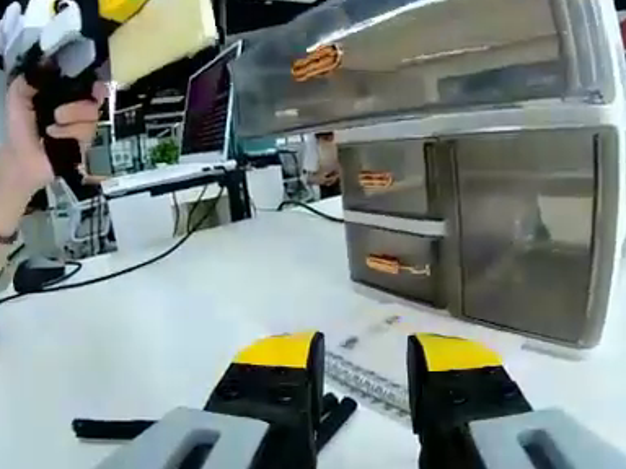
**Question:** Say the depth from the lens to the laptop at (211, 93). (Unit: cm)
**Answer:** ~70.1 centimeters.

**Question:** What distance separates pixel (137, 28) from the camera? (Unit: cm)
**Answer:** ~16.0 centimeters.

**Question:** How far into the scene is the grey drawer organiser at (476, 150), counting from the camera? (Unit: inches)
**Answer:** ~7.1 inches.

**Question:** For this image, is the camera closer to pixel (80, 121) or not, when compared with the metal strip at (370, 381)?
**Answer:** Nope.

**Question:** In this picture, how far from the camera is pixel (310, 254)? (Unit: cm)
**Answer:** ~44.1 centimeters.

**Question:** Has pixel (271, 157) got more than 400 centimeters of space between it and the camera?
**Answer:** Nope.

